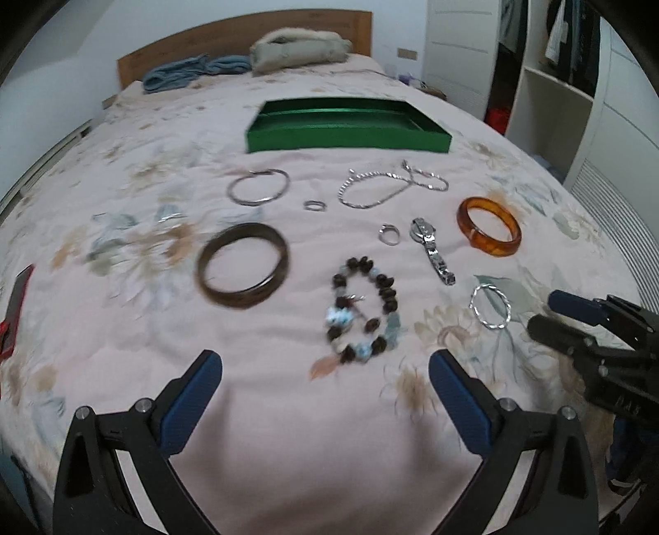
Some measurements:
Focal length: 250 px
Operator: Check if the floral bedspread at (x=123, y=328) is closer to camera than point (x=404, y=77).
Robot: yes
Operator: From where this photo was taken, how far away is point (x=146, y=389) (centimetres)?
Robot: approximately 12.4 cm
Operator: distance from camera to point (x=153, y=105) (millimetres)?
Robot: approximately 864 mm
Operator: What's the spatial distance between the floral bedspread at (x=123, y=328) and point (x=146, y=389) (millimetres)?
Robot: approximately 57 mm
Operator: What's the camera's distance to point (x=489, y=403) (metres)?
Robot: approximately 0.064 m
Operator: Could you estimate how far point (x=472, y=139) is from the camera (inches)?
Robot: approximately 14.7 in
